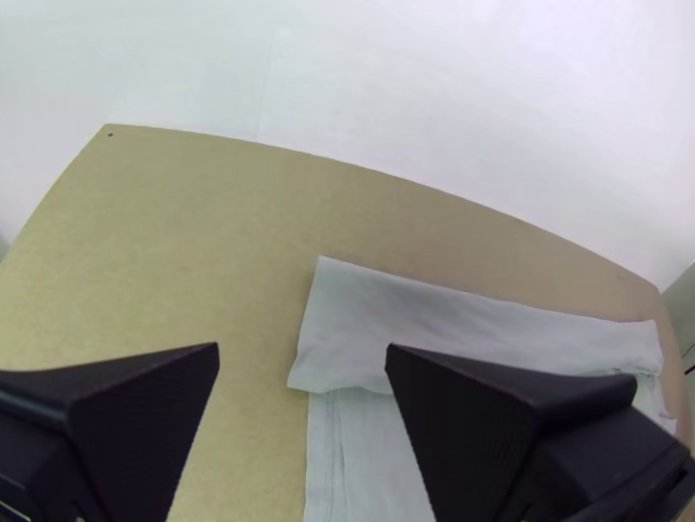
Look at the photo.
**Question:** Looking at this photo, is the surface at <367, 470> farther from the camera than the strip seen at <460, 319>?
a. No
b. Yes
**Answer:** a.

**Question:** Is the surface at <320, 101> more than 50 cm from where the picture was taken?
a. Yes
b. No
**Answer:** b.

